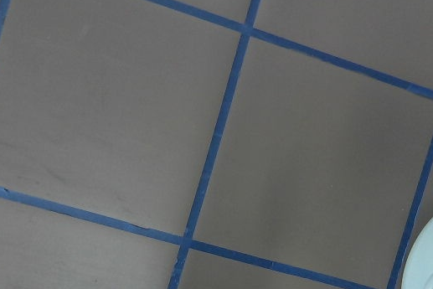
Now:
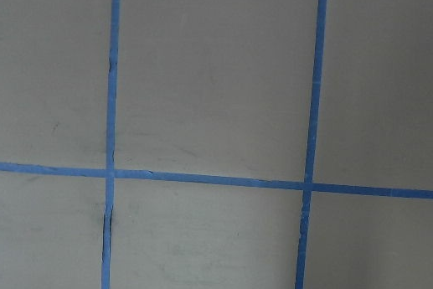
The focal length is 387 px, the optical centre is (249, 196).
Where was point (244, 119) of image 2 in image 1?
[131, 155]
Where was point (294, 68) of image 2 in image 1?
[197, 113]
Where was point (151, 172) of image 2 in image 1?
[6, 191]
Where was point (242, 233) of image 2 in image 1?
[101, 280]
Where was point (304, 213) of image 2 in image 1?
[176, 270]
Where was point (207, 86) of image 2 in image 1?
[96, 109]
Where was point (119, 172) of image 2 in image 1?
out of view
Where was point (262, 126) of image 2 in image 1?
[149, 167]
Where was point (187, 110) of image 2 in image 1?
[66, 129]
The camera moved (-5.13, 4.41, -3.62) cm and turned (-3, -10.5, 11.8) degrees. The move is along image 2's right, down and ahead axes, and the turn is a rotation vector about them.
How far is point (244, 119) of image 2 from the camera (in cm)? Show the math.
Match in image 1: (131, 155)
Lens distortion: small
Corrected for the turn = (131, 155) rotated by (3, 10.5, -11.8) degrees = (197, 154)
Disparity in x = 197 - 244 = -47 px
Pixels from centre = 197 - 249 = -52 px
Depth = (focal length * move right - pixels from centre * move ahead) / disparity = (387 * (-5.13) - (-52) * (-3.62)) / (-47) = (-1985.31 - 188.24) / (-47) = -2173.55 / (-47) = 46.2 cm
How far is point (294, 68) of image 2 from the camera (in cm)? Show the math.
Match in image 1: (197, 113)
Lens distortion: small
Corrected for the turn = (197, 113) rotated by (3, 10.5, -11.8) degrees = (250, 98)
Disparity in x = 250 - 294 = -44 px
Pixels from centre = 250 - 249 = 1 px
Depth = (focal length * move right - pixels from centre * move ahead) / disparity = (387 * (-5.13) - 1 * (-3.62)) / (-44) = (-1985.31 - (-3.62)) / (-44) = -1981.69 / (-44) = 45.0 cm
